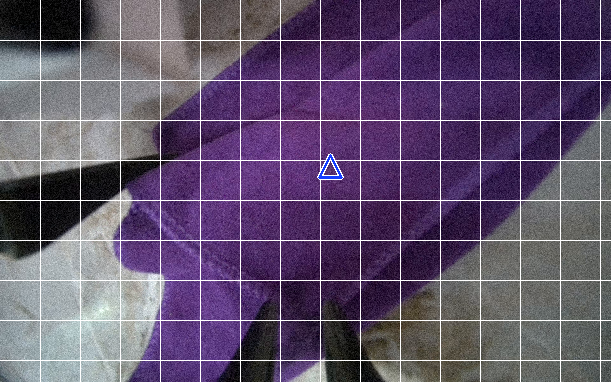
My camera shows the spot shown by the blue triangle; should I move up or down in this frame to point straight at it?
Up
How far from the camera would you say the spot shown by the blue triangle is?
9.5 cm
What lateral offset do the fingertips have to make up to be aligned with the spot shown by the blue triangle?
Right: 1.2 cm
